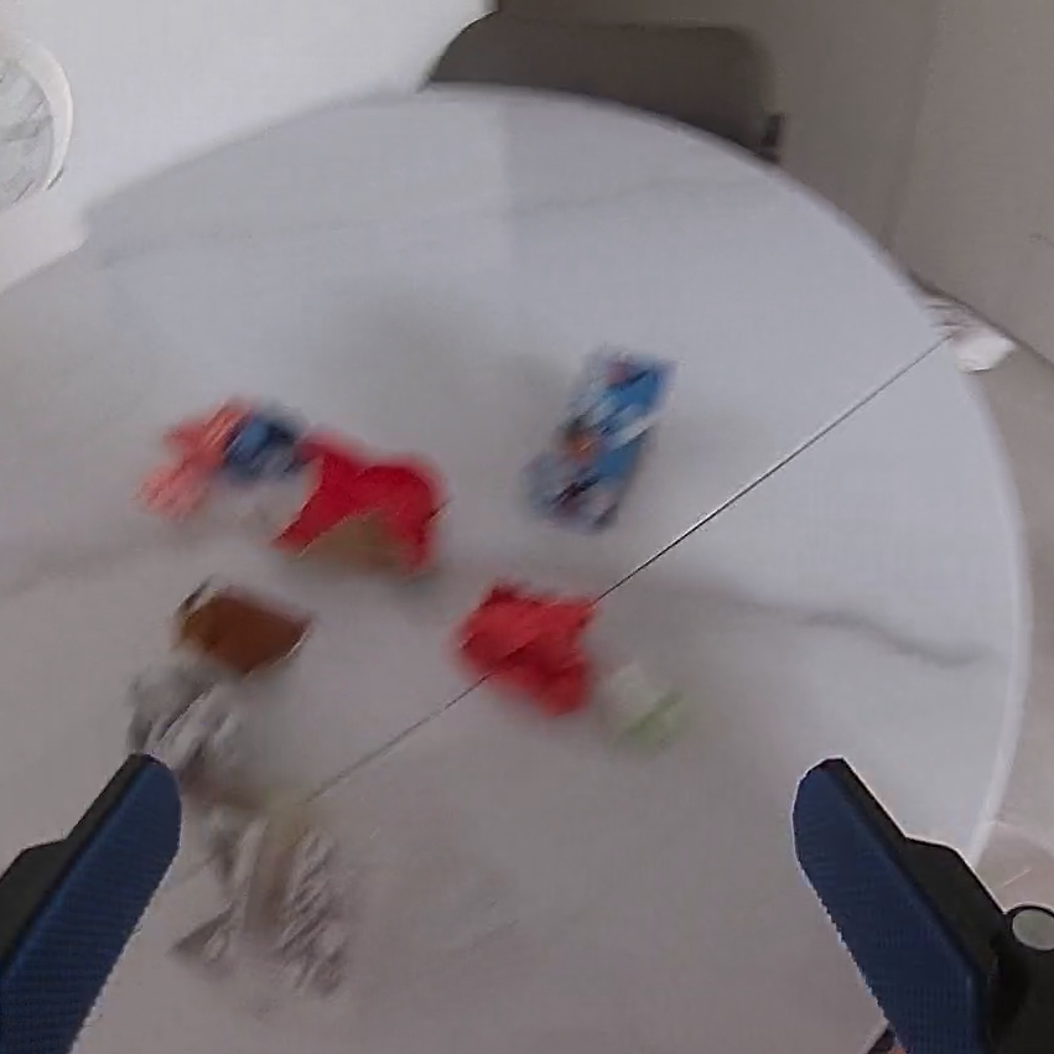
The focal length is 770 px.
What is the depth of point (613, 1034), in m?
0.253
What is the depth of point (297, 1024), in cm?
26.3
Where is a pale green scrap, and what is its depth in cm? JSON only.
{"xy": [643, 714], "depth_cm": 33.6}
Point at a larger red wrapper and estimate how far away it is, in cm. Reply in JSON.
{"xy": [352, 503], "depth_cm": 39.1}
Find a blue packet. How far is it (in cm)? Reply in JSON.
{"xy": [600, 435], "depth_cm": 39.7}
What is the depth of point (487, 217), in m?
0.623
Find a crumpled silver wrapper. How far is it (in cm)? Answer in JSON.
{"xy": [253, 862], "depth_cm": 30.8}
